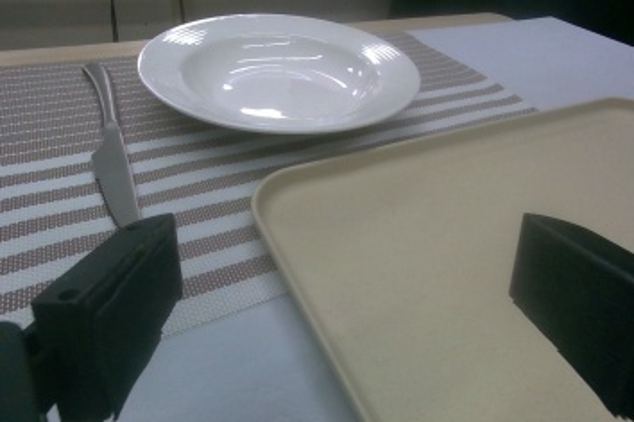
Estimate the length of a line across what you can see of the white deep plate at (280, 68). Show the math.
Actual span ≈ 20.6 cm
Edges: (138, 74), (419, 74)
Span in the image = 419 - 138 = 281 px
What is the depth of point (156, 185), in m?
0.232
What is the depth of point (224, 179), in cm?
24.1
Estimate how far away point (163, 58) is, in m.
0.292
